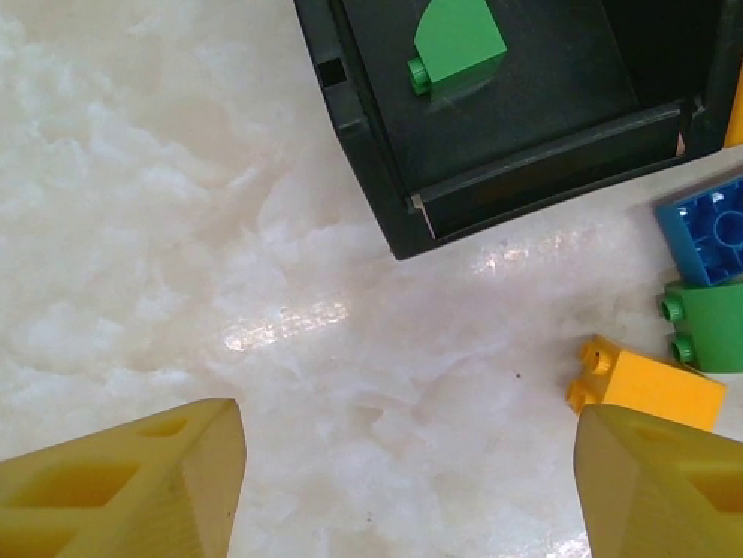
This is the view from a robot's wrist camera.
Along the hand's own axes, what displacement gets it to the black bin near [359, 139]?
0.014 metres left / 0.019 metres up / 0.087 metres forward
